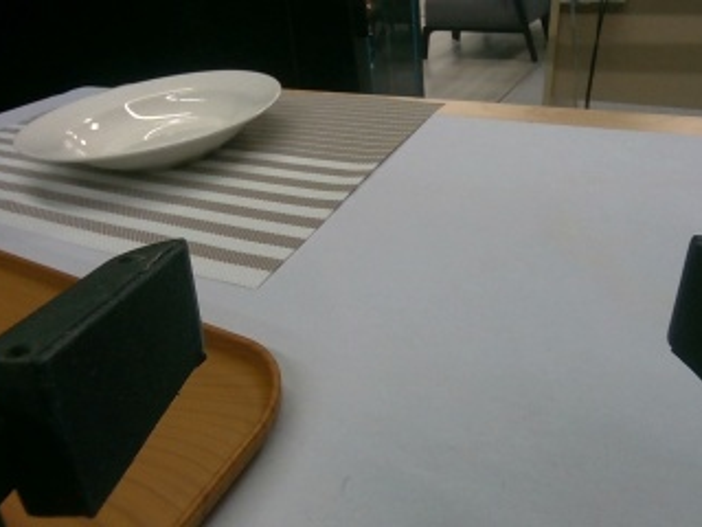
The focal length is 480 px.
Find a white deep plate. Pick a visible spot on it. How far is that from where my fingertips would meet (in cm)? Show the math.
Where the fingertips would meet: at (438, 291), depth ≈ 11.2 cm
White deep plate: at (154, 124), depth ≈ 45.4 cm
Forward = object depth - fingertip depth = 45.4 - 11.2 = 34.2 cm
Right of the fingertips ≈ -24.4 cm
Down from the fingertips ≈ -14.0 cm
Distance = √(forward² + right² + down²) = √(34.2² + (-24.4)² + (-14.0)²) = 44.3 cm
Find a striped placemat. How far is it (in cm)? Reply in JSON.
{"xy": [244, 203], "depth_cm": 32.6}
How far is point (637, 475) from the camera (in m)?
0.152
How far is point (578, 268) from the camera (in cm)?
24.0
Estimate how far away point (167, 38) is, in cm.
119.6
